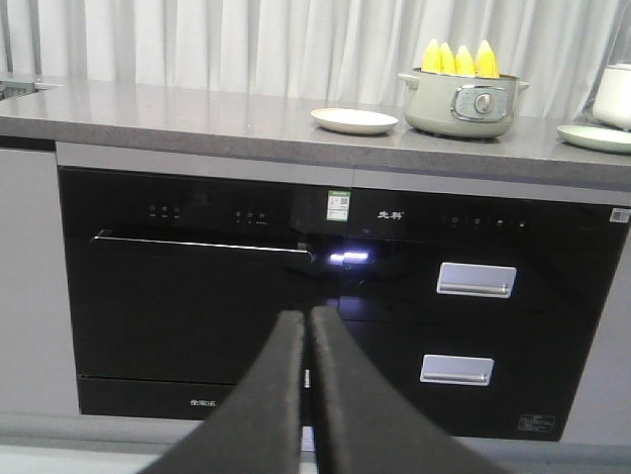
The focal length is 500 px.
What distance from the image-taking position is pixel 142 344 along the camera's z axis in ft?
3.73

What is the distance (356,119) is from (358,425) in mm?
1160

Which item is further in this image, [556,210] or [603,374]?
[603,374]

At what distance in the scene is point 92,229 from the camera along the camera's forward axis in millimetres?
1029

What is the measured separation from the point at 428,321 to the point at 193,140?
64.8cm

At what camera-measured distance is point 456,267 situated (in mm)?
1096

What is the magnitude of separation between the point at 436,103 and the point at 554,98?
70.0 cm

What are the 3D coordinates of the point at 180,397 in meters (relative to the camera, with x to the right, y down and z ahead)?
(-0.321, 0.380, 1.204)

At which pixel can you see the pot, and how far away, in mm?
(464, 101), 1046 mm

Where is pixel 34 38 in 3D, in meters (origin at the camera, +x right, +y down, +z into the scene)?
(-0.862, -0.609, 1.512)

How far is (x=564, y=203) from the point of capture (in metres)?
1.04

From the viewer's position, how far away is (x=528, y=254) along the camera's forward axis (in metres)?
1.09

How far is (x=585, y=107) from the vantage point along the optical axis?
157.3 cm

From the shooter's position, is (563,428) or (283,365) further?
(563,428)

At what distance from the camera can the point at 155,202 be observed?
3.331 ft

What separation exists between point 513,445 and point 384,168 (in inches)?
31.76

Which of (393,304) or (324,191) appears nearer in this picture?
(324,191)

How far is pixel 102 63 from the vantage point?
1.52 meters
